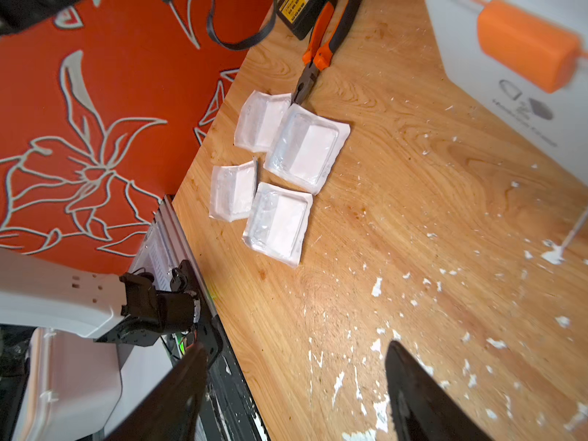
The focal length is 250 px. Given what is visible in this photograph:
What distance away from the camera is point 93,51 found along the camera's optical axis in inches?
16.65

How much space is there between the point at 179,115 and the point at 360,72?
40.8 cm

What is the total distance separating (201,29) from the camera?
19.08 inches

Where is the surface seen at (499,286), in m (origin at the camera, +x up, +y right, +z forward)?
(-0.051, 0.172, 0.204)

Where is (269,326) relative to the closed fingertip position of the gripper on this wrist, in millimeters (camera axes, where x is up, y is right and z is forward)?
(-89, -36, 253)

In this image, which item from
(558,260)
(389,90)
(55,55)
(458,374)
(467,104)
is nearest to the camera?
(558,260)

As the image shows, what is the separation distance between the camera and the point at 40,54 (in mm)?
394

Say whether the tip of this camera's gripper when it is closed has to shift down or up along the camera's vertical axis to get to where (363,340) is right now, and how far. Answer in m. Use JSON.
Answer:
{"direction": "down", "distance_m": 0.071}

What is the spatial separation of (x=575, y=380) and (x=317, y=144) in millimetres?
316

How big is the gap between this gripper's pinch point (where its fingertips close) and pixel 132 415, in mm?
54

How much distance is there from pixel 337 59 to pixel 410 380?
0.390 meters

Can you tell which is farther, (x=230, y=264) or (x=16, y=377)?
(x=16, y=377)

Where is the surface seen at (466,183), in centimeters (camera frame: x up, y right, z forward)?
(3.3, 16.4, 23.1)

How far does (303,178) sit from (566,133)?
0.842 ft

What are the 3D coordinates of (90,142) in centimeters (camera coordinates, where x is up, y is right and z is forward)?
(14.4, -40.3, 49.3)

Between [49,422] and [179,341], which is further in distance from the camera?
[49,422]

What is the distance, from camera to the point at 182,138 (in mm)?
578

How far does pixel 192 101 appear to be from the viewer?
0.546 m

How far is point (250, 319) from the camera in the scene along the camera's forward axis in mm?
375

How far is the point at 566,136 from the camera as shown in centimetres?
15.7

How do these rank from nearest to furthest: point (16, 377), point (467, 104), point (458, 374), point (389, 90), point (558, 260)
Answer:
point (558, 260), point (458, 374), point (467, 104), point (389, 90), point (16, 377)

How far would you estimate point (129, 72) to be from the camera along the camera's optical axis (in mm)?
463

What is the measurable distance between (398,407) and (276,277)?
10.99 inches

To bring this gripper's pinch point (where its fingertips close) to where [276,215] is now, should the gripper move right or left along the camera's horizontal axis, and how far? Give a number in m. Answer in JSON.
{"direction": "left", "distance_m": 0.027}

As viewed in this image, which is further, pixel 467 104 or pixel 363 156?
pixel 363 156

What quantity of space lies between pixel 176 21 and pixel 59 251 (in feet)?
1.763

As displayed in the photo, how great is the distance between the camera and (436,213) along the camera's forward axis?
243mm
